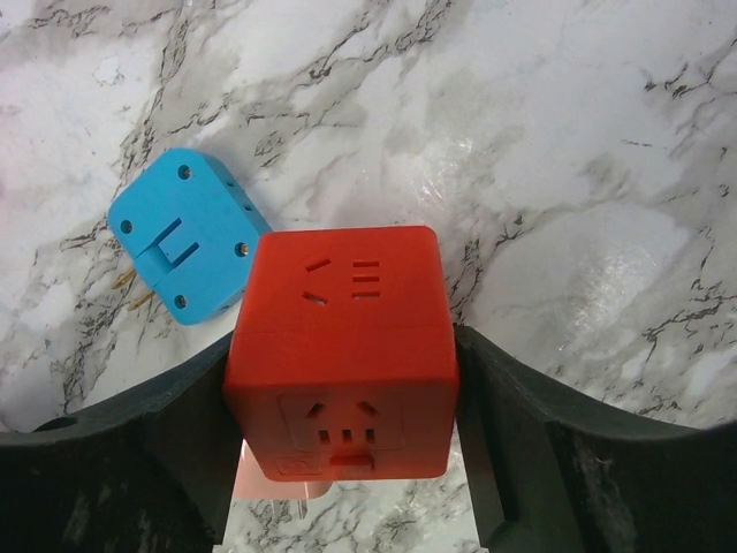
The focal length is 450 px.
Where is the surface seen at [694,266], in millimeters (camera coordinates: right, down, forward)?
(120, -5, 166)

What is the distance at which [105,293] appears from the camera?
0.21 metres

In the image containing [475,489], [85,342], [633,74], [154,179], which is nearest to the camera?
[475,489]

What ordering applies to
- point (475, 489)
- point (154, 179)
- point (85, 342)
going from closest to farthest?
point (475, 489) < point (154, 179) < point (85, 342)

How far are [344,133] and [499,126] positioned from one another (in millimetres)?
61

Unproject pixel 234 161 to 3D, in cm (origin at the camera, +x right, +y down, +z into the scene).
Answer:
(-6.0, -5.1, 19.5)

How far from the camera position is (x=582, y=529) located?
63 millimetres

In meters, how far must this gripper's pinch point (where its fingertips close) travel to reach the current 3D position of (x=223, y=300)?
0.07

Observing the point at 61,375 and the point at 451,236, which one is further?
the point at 61,375

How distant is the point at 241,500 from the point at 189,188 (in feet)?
0.47

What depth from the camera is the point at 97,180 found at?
0.686 feet

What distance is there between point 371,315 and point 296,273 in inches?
1.06

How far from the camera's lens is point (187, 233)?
0.18 meters

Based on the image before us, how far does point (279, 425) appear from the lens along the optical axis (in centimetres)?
12.0

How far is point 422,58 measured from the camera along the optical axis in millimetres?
177

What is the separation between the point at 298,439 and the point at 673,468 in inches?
3.85

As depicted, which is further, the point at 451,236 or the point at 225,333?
the point at 225,333

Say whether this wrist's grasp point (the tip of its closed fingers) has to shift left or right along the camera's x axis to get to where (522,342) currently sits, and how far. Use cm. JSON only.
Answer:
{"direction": "right", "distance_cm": 6.6}

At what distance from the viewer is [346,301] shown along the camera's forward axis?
0.12 metres

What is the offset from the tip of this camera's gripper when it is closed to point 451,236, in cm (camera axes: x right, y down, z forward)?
(3.8, -3.7, 3.2)

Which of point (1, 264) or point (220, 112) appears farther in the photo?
point (1, 264)

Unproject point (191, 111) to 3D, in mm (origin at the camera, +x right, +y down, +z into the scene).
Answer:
(-79, -74, 197)

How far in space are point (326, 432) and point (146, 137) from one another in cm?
16.0

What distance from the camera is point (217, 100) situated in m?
0.19

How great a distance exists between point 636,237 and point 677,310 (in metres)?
0.03

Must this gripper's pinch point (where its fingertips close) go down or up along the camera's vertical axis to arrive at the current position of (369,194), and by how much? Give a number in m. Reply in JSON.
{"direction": "up", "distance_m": 0.055}

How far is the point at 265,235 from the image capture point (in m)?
0.15
